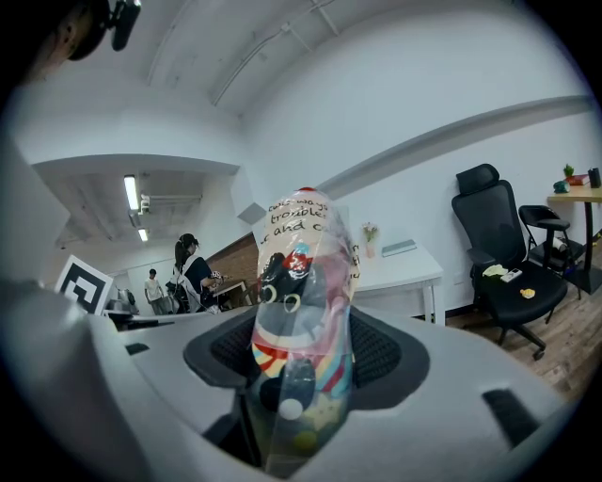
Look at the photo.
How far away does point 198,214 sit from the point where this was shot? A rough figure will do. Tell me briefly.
Maybe 319 cm.
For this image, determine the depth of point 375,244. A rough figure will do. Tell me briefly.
Estimated at 114 cm.
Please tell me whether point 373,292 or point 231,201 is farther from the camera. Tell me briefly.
Point 231,201 sits farther back.
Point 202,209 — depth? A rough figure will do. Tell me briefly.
294 cm.
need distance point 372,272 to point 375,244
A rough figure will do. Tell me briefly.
I get 46 cm.
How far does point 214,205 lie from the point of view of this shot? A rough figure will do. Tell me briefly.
Its depth is about 251 cm.
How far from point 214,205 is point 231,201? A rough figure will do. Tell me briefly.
~70 cm
